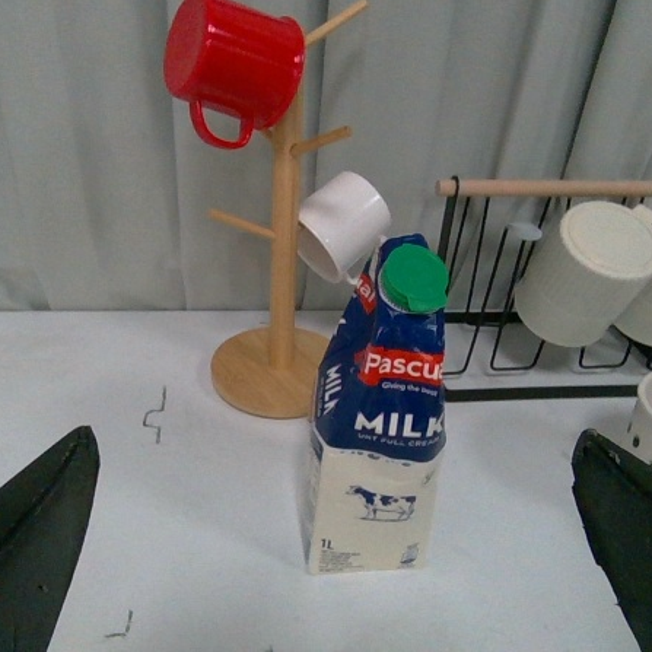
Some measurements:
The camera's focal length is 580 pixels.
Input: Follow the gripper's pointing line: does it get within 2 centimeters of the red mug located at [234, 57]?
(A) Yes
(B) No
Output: (B)
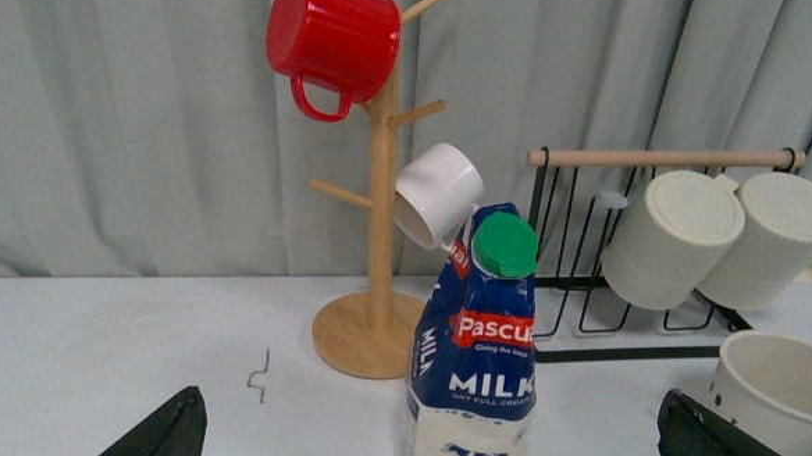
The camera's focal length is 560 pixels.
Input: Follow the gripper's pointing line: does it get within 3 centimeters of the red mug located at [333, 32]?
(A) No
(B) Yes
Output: (A)
